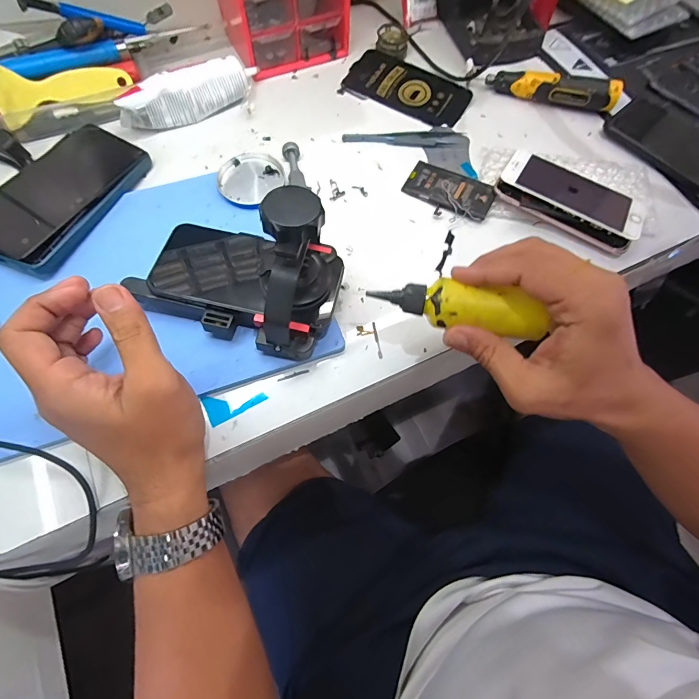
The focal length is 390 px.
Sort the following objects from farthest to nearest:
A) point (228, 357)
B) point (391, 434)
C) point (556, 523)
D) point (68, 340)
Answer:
point (391, 434) → point (556, 523) → point (228, 357) → point (68, 340)

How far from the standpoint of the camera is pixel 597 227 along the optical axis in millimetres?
352

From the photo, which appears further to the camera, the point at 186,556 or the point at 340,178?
the point at 340,178

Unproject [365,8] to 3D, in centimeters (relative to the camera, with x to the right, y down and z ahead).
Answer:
(2.1, -45.6, 51.6)

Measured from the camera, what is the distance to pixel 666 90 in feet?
1.488

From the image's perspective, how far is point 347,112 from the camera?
438mm

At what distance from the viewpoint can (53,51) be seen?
0.385 metres

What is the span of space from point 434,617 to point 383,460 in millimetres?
681

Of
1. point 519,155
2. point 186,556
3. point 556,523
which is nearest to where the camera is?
point 186,556

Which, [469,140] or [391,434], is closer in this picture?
[469,140]

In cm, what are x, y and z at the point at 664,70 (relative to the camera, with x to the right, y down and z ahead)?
(38.3, -33.9, 46.9)

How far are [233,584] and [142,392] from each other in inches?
6.01

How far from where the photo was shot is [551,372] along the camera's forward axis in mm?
228

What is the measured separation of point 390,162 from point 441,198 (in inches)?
2.87

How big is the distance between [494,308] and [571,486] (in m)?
0.348

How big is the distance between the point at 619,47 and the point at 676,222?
0.894 ft

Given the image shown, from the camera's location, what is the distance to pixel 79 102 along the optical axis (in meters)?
0.395

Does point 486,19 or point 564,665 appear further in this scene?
point 486,19

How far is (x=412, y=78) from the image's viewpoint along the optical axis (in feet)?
1.496

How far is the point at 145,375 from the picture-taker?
219mm

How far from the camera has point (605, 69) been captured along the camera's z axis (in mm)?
480

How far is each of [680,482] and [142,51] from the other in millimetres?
640

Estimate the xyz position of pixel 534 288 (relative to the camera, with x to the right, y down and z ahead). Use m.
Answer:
(0.111, -0.036, 0.230)
